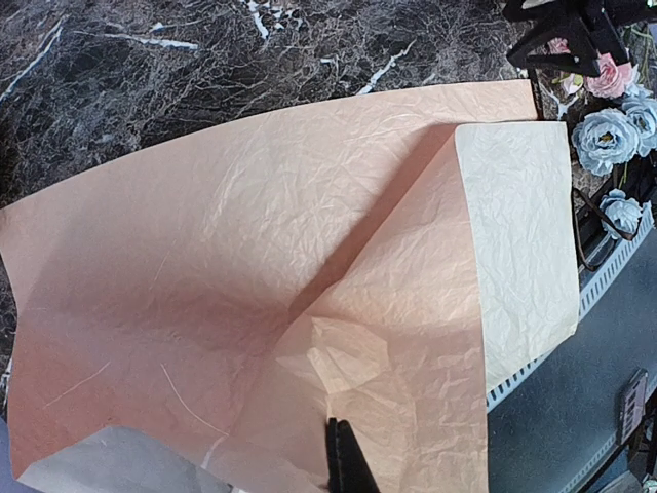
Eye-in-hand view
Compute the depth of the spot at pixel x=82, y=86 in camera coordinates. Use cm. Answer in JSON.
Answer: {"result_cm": 21.6}
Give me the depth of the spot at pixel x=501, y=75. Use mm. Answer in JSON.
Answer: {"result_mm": 290}
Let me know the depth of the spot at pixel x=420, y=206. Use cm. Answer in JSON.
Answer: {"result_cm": 27.7}
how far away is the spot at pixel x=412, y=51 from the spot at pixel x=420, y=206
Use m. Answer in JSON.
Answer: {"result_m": 0.138}
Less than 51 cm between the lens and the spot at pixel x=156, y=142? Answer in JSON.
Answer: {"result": true}
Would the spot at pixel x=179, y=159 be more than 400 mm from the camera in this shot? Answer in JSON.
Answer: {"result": false}
